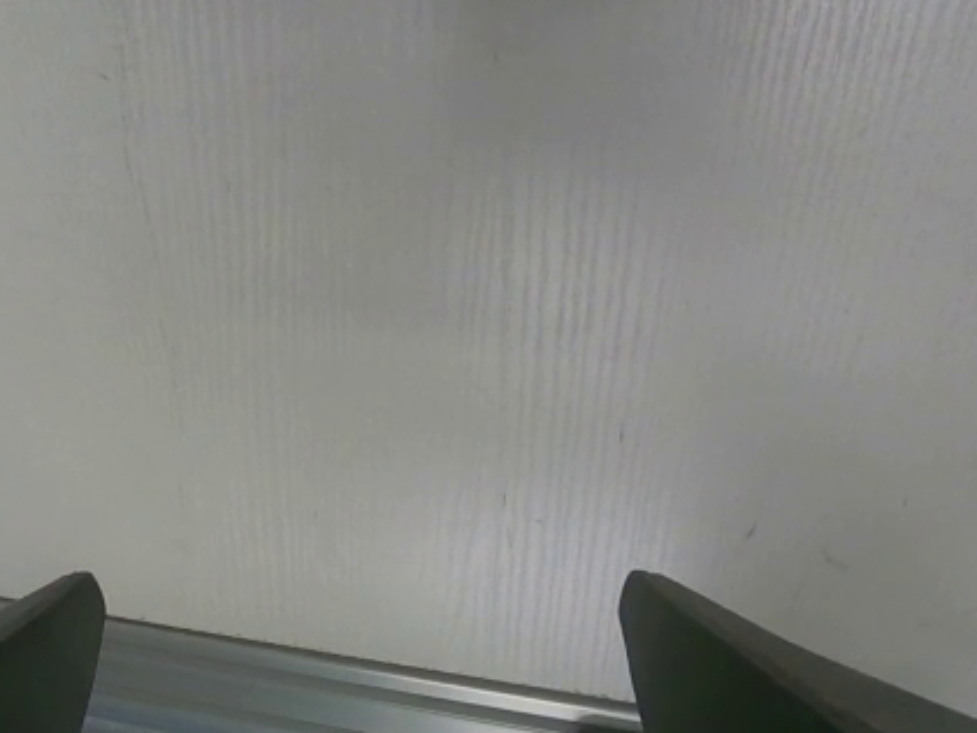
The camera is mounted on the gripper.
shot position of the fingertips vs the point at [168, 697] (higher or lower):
higher
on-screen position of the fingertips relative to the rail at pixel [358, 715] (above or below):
above
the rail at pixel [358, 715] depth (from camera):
40 centimetres
